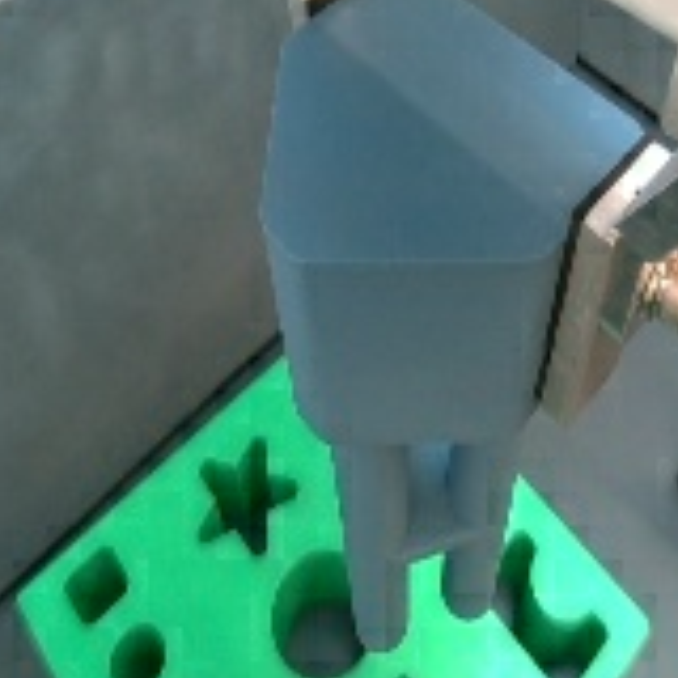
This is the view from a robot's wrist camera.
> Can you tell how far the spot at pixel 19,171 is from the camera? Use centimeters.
40.1 cm from the camera.
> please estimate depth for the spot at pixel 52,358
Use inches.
16.2 in.
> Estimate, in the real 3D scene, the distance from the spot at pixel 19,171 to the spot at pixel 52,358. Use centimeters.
roughly 8.2 cm
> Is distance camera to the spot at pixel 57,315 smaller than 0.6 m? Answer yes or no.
Yes
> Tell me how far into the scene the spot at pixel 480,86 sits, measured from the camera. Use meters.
Around 0.131 m.
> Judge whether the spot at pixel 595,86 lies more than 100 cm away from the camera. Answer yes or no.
No
